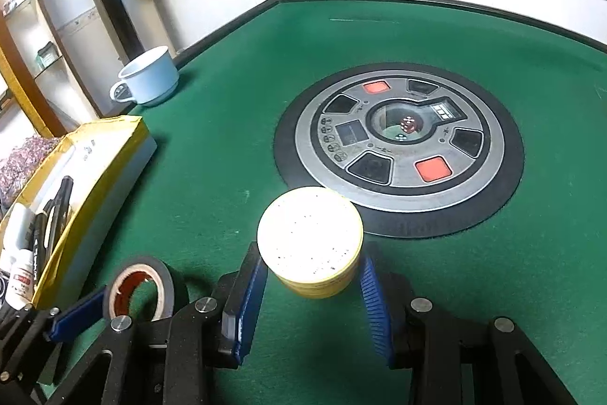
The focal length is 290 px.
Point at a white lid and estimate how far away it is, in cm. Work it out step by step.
Position in the image: (310, 236)
Edge pixels: (276, 277), (351, 202)
Apparent size = √((351 − 276)² + (277 − 202)²) = 106 px
Actual size ≈ 3.9 cm
Distance = focal length × actual size ÷ apparent size = 290 × 3.9 ÷ 106 = 10.7 cm
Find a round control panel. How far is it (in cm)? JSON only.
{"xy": [402, 142], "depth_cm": 22.6}
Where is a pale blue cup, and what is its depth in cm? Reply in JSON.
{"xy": [148, 81], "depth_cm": 33.1}
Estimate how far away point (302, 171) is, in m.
0.226
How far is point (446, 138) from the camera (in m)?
0.221
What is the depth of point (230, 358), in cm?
6.3
